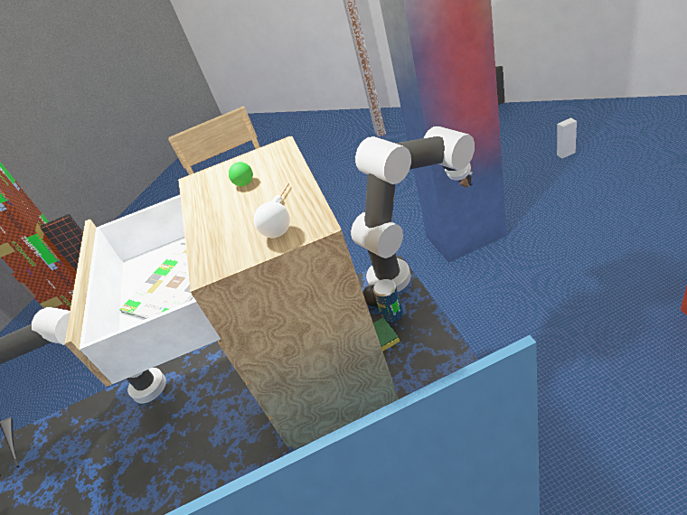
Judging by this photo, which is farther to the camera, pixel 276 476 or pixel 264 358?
pixel 264 358

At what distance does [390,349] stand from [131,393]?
767 mm

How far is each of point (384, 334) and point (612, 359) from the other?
1143 mm

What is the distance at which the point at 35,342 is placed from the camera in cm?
127.0

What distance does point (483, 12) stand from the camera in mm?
1951

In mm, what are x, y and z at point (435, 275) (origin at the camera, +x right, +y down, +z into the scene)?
(469, 90, 2635)

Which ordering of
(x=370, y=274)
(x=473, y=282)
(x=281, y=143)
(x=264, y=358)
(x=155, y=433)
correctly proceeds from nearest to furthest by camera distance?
(x=264, y=358)
(x=281, y=143)
(x=155, y=433)
(x=370, y=274)
(x=473, y=282)

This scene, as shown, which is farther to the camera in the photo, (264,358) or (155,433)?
(155,433)

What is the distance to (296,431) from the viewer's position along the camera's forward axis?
49.26 inches

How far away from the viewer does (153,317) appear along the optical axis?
0.943 m

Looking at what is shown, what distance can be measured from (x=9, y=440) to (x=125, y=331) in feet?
1.929

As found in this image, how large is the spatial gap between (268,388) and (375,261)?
560 mm

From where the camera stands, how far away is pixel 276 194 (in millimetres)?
1078

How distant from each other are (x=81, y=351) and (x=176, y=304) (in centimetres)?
21.9

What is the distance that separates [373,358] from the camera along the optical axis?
3.853 feet

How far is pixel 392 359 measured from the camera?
141.5 centimetres

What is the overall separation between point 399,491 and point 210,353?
75.7 cm

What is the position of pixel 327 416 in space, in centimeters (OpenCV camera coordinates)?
(-3.8, 38.6, 125.4)

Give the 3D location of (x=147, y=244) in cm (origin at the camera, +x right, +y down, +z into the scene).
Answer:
(-48.8, -3.3, 129.5)

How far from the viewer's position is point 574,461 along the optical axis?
181.0 cm

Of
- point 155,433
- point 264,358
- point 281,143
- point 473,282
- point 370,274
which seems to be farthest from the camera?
point 473,282

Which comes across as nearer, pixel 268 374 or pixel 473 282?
pixel 268 374

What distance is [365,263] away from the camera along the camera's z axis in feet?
9.299
